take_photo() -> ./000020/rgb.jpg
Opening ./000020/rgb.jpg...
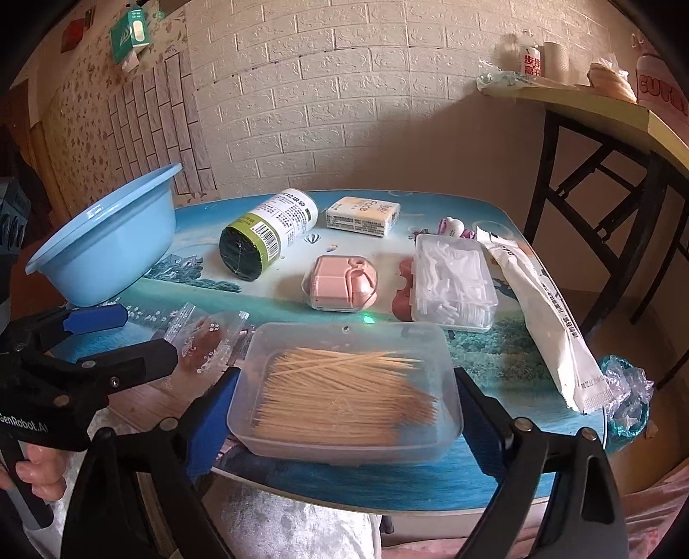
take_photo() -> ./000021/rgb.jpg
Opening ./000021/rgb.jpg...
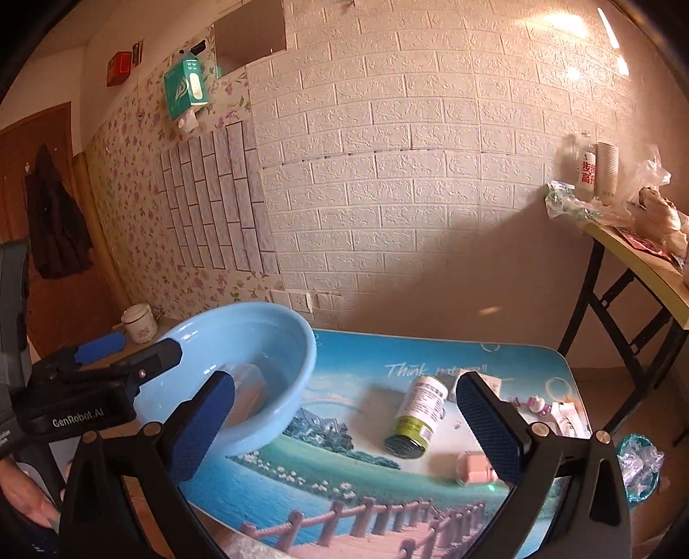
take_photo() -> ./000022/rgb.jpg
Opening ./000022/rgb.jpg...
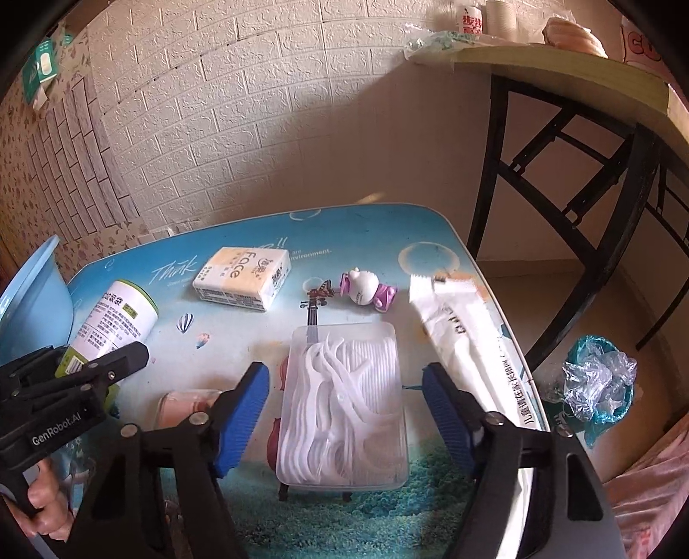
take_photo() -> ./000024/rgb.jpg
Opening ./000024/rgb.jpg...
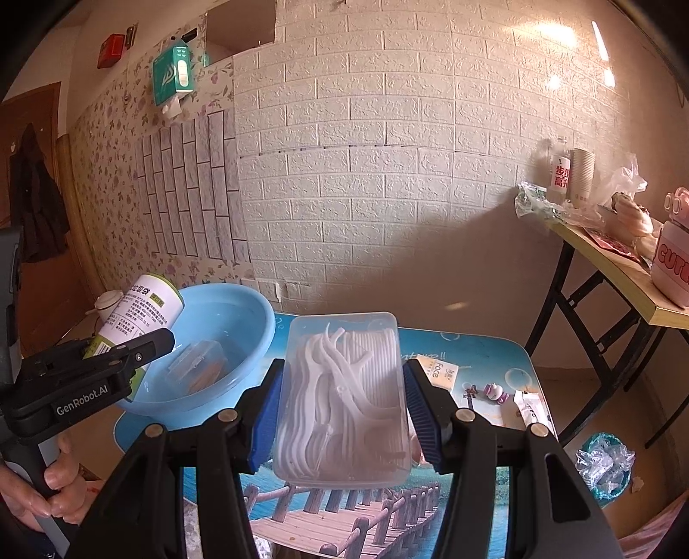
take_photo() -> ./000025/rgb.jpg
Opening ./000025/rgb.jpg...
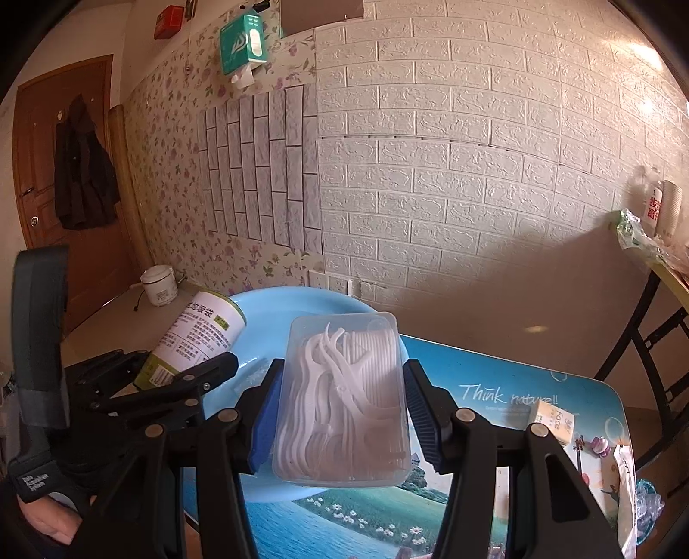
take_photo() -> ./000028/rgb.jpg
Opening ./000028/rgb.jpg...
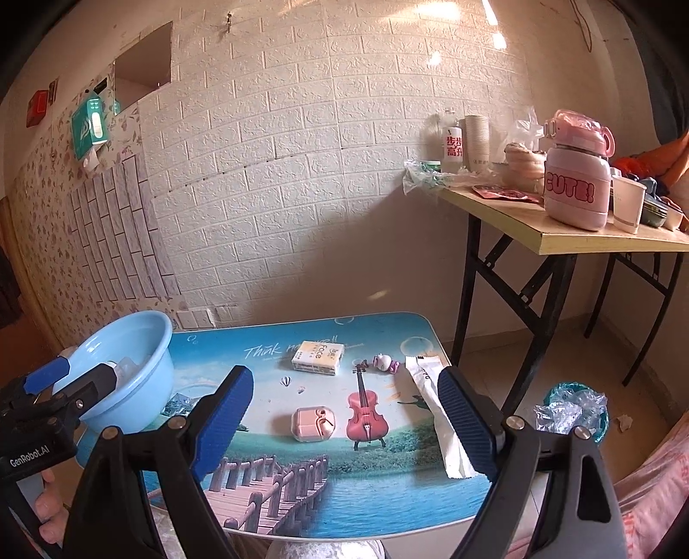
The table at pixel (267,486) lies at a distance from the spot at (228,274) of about 801 millimetres.
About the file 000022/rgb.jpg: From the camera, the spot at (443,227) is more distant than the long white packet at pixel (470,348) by 112 millimetres.
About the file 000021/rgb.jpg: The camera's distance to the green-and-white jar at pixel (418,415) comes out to 245 millimetres.
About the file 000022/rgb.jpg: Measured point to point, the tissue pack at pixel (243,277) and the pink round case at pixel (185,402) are 93 millimetres apart.
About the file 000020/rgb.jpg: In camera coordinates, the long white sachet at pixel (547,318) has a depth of 127 millimetres.
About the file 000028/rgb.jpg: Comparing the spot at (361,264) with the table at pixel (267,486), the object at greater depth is the spot at (361,264).
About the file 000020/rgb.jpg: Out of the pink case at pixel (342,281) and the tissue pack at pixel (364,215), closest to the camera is the pink case.
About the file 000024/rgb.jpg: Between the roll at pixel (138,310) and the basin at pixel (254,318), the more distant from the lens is the basin.
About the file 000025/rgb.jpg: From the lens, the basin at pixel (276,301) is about 324 millimetres away.
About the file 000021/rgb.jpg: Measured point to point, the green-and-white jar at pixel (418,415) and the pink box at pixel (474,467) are 84 millimetres apart.
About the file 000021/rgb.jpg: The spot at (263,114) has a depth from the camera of 677 millimetres.
